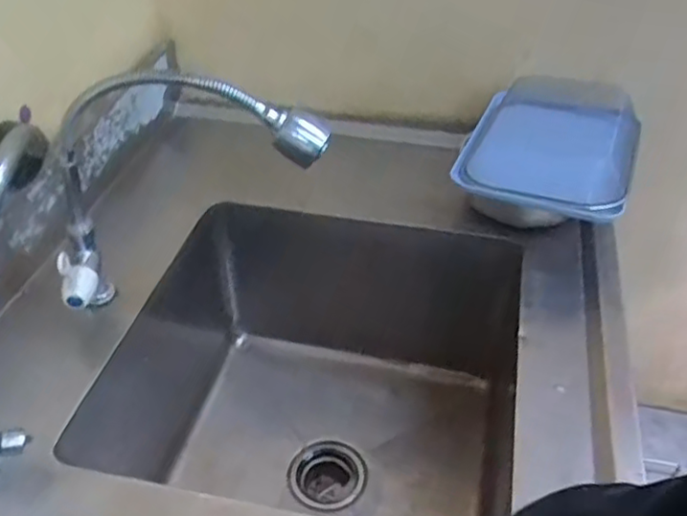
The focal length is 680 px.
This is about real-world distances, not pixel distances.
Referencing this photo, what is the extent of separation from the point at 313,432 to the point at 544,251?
453 mm

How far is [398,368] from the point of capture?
1.11 metres

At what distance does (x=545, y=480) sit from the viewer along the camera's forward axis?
696 millimetres

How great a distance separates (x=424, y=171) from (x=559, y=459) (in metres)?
0.52

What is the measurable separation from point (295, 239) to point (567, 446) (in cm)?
49.9

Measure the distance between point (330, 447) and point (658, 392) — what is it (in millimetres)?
781

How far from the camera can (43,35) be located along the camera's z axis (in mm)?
1341

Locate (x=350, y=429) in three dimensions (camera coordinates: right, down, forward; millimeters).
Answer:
(10, 262, 1038)

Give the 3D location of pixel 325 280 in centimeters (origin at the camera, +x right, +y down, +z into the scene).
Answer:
(-3.0, 3.7, 109.9)

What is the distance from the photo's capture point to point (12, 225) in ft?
2.63

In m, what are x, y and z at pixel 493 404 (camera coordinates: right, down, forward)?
(0.237, 0.230, 1.064)

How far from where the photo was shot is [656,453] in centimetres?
131.0

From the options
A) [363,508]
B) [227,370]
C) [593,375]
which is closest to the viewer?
[593,375]

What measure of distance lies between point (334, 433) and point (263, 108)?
58.1 centimetres

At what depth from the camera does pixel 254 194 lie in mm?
1185

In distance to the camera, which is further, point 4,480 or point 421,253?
point 421,253

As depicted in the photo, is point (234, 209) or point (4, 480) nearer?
point (4, 480)

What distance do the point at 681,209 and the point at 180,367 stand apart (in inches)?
31.68

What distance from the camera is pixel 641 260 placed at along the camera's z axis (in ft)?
3.60

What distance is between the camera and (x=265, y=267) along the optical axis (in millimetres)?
1091

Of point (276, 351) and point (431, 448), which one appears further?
point (276, 351)

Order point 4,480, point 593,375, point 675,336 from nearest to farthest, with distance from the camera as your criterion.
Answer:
1. point 4,480
2. point 593,375
3. point 675,336

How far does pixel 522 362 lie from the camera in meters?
0.76
